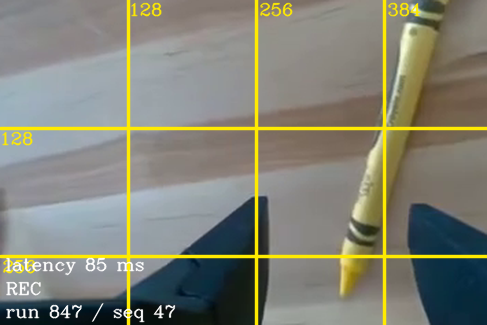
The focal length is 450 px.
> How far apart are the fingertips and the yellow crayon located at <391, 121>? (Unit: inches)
1.2
